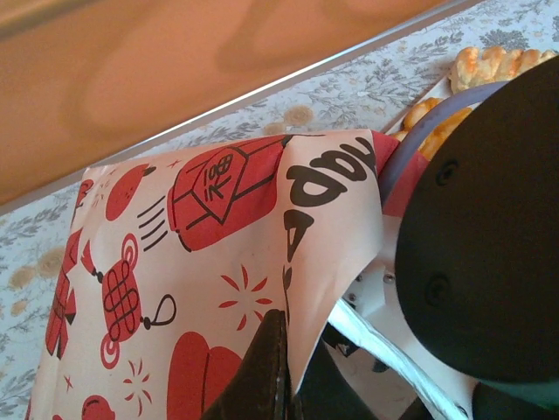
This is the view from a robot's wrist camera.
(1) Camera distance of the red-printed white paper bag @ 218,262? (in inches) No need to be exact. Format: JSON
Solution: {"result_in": 6}
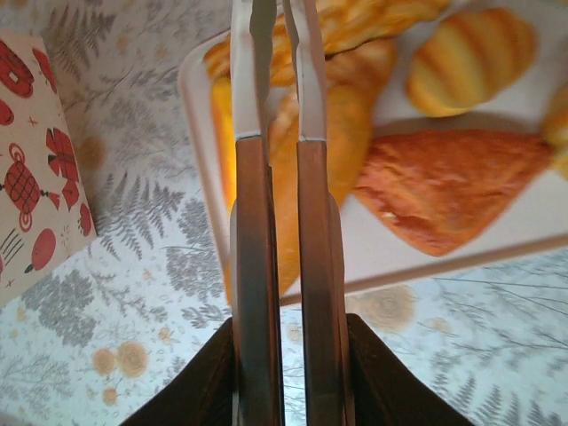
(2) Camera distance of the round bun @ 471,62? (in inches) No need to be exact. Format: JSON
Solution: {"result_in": 9}
